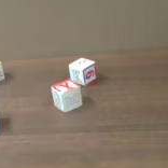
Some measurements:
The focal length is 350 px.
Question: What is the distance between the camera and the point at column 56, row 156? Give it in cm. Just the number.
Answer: 40

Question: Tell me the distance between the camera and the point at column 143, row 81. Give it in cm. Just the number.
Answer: 52

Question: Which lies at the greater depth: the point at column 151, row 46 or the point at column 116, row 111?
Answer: point at column 151, row 46

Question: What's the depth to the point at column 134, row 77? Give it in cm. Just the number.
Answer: 54

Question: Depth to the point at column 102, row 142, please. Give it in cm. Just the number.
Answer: 41

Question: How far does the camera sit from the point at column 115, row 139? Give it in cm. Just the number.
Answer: 41

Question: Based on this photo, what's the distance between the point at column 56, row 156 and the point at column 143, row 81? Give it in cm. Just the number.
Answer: 19

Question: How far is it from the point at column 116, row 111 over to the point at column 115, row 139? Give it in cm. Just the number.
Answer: 6

